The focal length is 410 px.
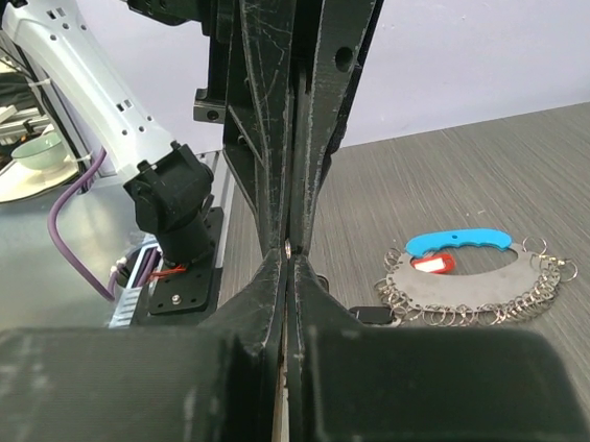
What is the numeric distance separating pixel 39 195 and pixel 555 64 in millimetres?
981

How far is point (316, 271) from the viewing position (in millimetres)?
482

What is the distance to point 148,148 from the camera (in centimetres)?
43.4

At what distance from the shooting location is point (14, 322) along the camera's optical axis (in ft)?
1.659

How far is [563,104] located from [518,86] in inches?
4.11

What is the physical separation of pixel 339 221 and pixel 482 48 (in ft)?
1.397

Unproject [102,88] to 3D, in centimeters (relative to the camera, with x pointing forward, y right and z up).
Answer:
(40.9, -19.5, 13.5)

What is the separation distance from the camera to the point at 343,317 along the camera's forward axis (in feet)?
0.285

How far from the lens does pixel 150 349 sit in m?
0.034

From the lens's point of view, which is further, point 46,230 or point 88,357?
point 46,230

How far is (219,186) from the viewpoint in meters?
0.689

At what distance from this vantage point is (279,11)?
0.144 m

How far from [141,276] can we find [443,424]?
551 millimetres

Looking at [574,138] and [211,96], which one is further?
[574,138]

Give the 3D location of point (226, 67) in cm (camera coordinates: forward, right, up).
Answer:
(19.4, -3.3, 7.4)

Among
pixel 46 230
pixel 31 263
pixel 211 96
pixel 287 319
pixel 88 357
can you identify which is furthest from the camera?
pixel 46 230

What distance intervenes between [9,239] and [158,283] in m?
0.356

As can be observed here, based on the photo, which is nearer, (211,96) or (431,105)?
(211,96)

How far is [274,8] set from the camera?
0.470 feet

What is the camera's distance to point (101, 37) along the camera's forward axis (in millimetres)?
669

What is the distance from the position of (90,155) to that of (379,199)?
55.1cm

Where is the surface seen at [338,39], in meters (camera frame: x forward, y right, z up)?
(0.151, 0.016, 0.068)

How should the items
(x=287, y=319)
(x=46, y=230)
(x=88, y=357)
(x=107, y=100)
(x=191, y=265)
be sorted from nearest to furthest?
(x=88, y=357)
(x=287, y=319)
(x=107, y=100)
(x=191, y=265)
(x=46, y=230)
